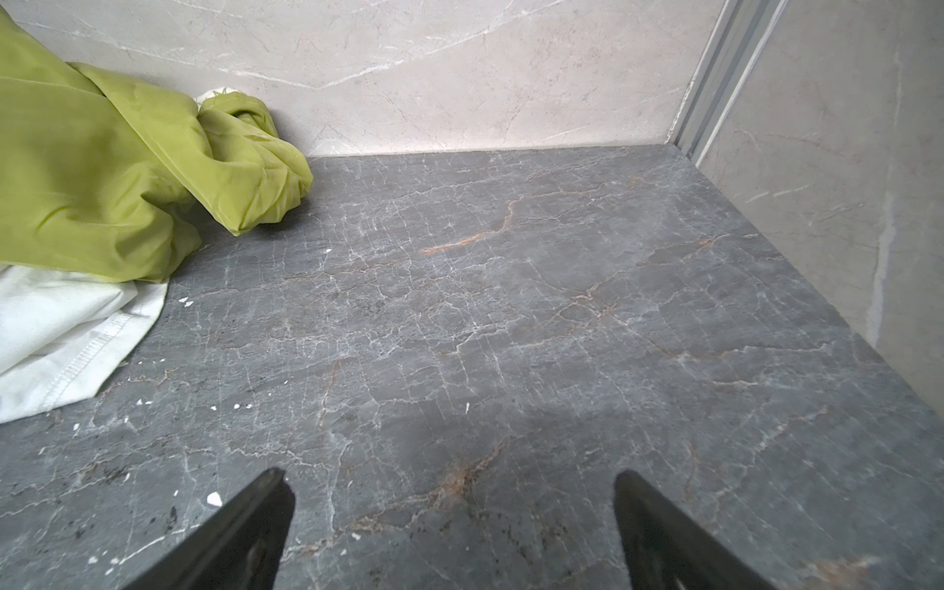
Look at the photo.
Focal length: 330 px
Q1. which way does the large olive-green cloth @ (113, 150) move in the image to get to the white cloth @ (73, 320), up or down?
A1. down

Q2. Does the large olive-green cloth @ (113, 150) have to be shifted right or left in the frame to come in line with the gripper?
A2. right

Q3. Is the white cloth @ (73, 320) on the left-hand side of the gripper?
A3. yes

